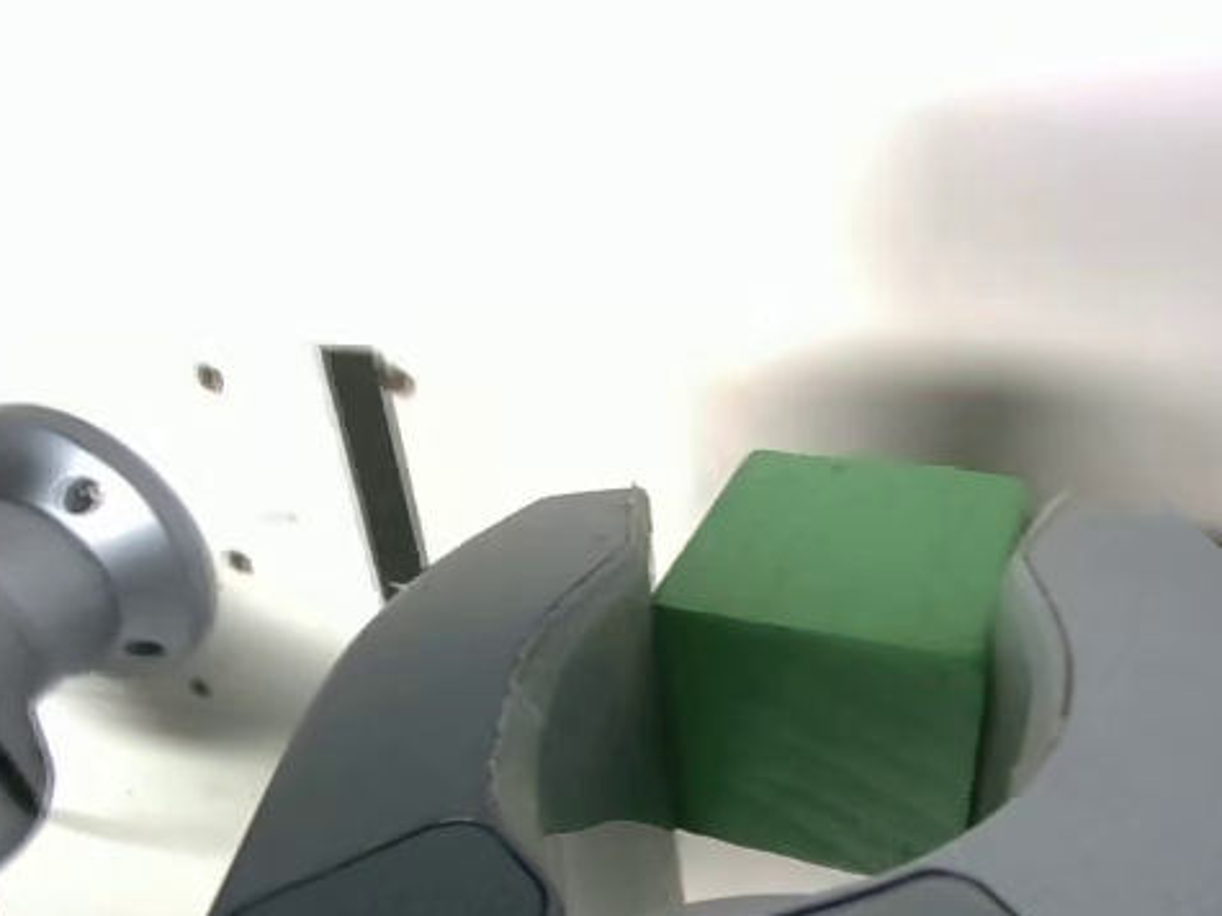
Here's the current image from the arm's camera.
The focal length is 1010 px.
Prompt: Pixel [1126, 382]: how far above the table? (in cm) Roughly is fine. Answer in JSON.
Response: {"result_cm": 0}

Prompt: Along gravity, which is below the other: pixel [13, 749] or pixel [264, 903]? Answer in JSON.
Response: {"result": "pixel [13, 749]"}

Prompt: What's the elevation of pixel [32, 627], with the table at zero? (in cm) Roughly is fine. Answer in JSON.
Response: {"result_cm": 5}

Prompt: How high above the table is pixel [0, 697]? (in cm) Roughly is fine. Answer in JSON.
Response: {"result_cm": 8}

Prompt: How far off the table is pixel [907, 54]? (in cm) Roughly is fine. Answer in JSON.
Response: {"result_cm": 0}

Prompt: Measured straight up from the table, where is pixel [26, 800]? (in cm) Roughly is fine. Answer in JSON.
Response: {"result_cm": 8}

